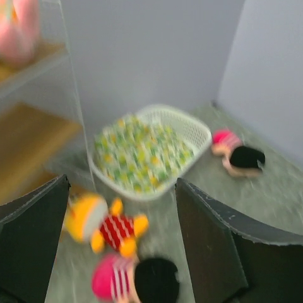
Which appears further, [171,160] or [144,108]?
[144,108]

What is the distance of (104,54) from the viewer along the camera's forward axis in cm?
64.1

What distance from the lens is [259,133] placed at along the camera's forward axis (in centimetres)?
93.0

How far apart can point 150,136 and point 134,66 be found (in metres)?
0.208

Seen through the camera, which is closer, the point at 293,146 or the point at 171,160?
the point at 171,160

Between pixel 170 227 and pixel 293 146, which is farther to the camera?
pixel 293 146

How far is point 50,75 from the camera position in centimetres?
45.2

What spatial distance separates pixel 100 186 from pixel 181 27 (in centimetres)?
51.5

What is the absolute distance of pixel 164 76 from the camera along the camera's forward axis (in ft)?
2.645

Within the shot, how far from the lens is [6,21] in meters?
0.284

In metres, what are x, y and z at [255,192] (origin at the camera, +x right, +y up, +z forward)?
(0.293, -0.115, 0.719)

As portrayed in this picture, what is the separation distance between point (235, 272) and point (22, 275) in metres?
0.073

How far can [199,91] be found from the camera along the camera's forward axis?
3.117 feet

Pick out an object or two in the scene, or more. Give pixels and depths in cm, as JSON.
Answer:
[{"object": "doll", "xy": [139, 280], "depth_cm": 45.9}, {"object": "animal", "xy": [108, 228], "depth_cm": 54.6}]

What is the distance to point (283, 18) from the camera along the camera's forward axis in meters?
0.719

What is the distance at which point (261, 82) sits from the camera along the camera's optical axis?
84.8 cm

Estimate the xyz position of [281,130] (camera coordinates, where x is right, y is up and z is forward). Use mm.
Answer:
(431, 70, 852)

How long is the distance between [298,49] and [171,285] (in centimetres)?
69.9
